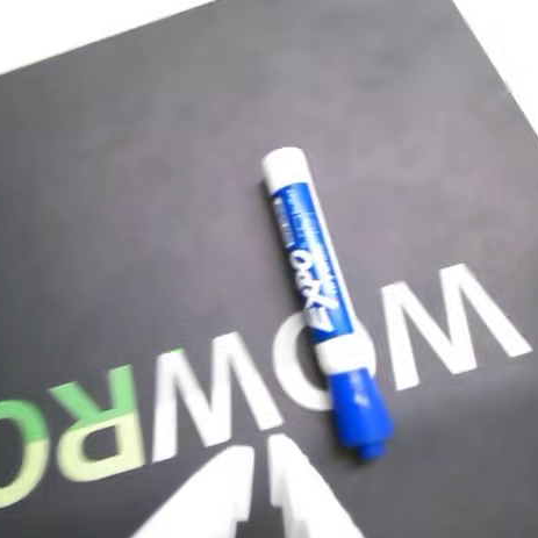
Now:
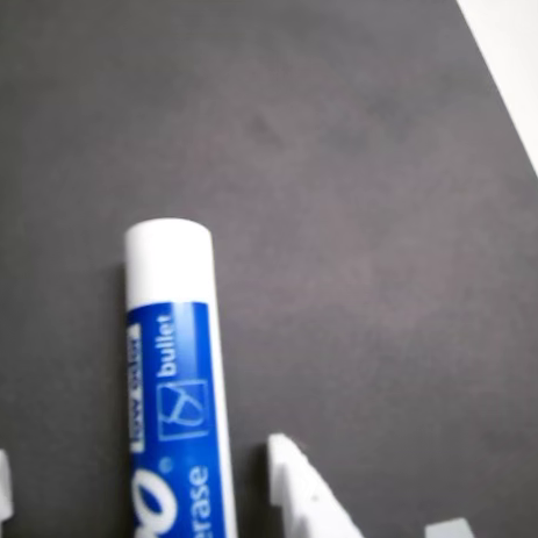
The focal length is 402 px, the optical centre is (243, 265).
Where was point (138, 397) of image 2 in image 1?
[286, 225]
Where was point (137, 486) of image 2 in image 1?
[292, 257]
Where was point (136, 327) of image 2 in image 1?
[278, 198]
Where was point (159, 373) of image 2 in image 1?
[293, 212]
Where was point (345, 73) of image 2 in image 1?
[361, 47]
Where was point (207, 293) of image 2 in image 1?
[306, 178]
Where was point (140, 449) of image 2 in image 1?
[291, 244]
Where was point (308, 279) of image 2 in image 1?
[358, 165]
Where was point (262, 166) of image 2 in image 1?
[322, 113]
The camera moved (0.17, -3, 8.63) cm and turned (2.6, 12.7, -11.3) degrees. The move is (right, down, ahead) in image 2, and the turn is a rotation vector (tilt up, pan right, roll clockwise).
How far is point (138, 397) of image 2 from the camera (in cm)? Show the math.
Match in image 1: (286, 225)
Lens distortion: small
Without the rotation = (286, 225) rotated by (-2.6, -12.7, 11.3) degrees = (202, 244)
Shift in y = 244 - 397 = -153 px
Pixels from centre = 244 - 265 = -21 px
Depth = (focal length * move down - pixels from centre * move ahead) / shift = (402 * (-3) - (-21) * 8.63) / (-153) = (-1206 - (-181.23)) / (-153) = -1024.77 / (-153) = 6.7 cm
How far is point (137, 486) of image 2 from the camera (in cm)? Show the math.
Match in image 1: (292, 257)
Lens distortion: small
Without the rotation = (292, 257) rotated by (-2.6, -12.7, 11.3) degrees = (202, 276)
Shift in y = 276 - 486 = -210 px
Pixels from centre = 276 - 265 = 11 px
Depth = (focal length * move down - pixels from centre * move ahead) / shift = (402 * (-3) - 11 * 8.63) / (-210) = (-1206 - 94.93) / (-210) = -1300.93 / (-210) = 6.2 cm
